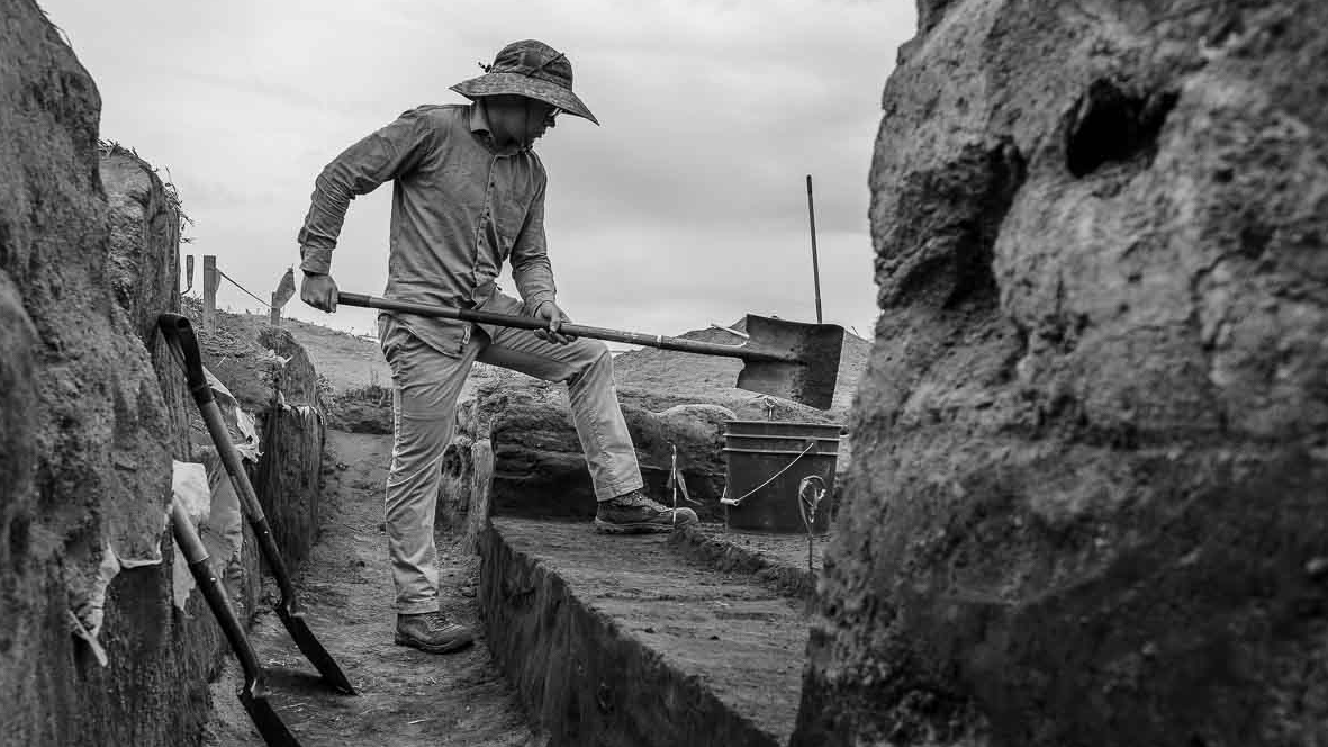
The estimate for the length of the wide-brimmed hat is 39 cm.
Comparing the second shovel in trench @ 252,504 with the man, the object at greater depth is the man.
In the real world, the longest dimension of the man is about 154 cm.
